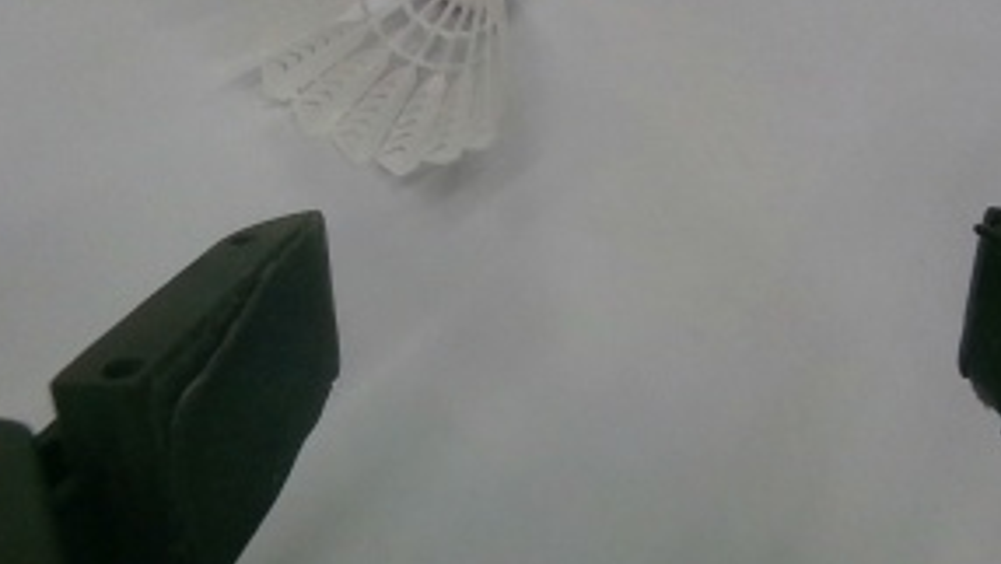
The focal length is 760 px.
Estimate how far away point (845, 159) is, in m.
0.250
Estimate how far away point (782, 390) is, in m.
0.198
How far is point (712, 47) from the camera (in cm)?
25.0
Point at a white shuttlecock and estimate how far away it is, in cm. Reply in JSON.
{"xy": [386, 68], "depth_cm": 19.8}
